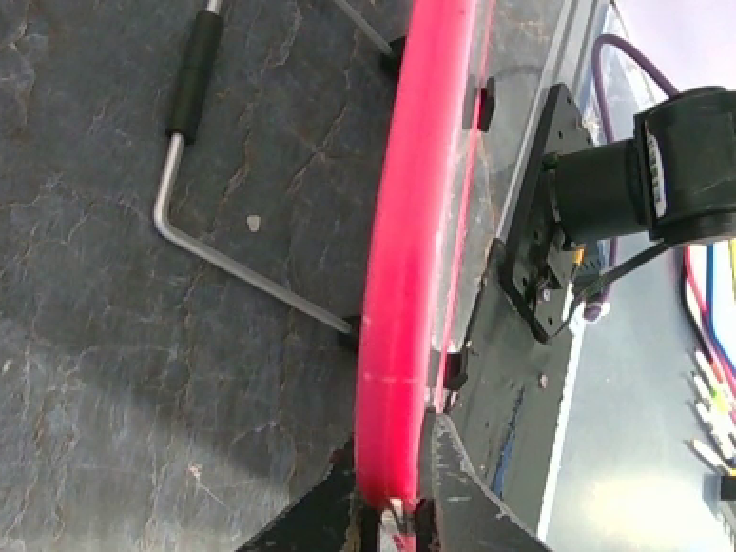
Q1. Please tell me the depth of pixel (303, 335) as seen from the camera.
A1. 31.0 centimetres

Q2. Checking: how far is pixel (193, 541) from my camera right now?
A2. 25.0 centimetres

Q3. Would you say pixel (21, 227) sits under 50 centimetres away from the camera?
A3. Yes

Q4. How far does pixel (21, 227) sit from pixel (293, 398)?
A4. 12.2 centimetres

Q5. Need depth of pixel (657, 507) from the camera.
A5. 61.9 centimetres

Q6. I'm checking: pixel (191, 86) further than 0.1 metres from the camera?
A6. Yes

